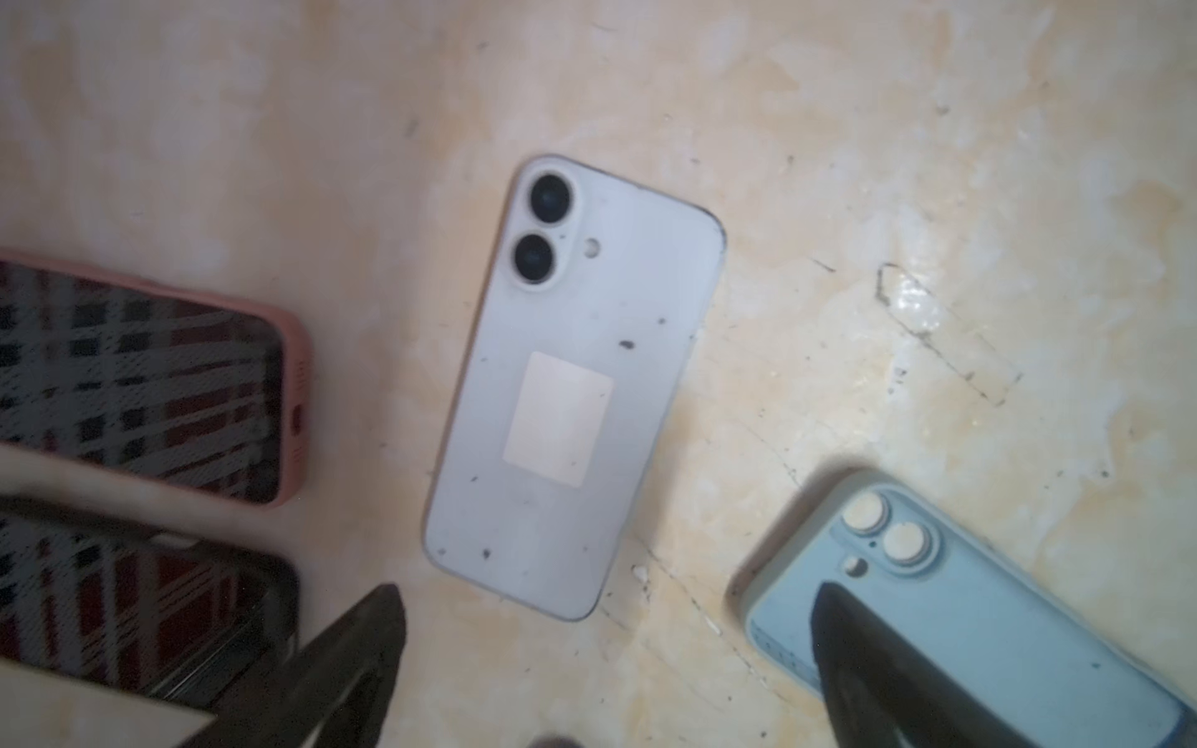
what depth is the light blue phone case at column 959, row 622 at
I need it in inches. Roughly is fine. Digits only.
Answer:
6
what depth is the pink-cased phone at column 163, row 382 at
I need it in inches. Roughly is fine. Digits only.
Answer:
6
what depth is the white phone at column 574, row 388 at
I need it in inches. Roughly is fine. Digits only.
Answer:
6
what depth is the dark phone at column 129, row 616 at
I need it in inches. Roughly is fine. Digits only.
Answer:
7
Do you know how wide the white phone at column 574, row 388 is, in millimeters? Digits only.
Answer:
72
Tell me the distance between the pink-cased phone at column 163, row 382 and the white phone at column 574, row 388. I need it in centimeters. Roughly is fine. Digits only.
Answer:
16
